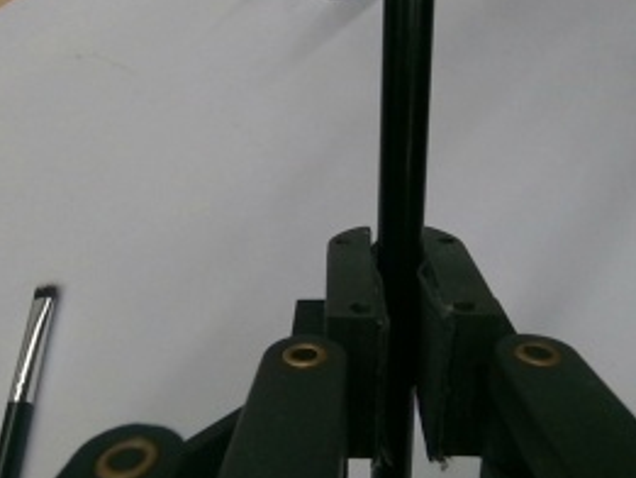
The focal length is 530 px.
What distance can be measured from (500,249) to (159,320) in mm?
124

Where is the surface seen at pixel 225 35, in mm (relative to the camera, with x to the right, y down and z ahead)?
(-49, -107, 280)

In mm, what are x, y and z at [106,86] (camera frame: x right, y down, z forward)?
(-110, -79, 278)

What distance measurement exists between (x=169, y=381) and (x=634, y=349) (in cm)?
14.8

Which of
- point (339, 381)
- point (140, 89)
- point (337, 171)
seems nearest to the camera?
point (339, 381)

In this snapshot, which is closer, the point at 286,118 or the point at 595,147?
the point at 595,147

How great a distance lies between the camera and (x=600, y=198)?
182 mm

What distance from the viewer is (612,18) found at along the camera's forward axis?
8.96 inches

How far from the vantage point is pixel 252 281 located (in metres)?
0.195

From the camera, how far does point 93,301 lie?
20.6 centimetres

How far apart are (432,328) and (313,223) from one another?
12.8 centimetres

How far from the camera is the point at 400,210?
2.95 inches

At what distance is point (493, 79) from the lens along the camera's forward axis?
8.80 inches

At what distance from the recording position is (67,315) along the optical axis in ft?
0.672

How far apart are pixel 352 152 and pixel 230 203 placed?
0.054 metres

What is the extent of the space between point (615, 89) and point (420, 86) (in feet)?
0.592

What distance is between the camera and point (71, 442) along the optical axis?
17.7 centimetres

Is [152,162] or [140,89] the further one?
[140,89]

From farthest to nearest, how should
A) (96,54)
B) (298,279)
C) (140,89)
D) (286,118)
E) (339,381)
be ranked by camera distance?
(96,54)
(140,89)
(286,118)
(298,279)
(339,381)

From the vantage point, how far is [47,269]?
0.220 m

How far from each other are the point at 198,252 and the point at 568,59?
17.4cm

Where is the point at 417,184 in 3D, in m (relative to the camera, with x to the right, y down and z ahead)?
(0.014, -0.008, 0.073)

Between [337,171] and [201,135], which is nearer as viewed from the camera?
[337,171]
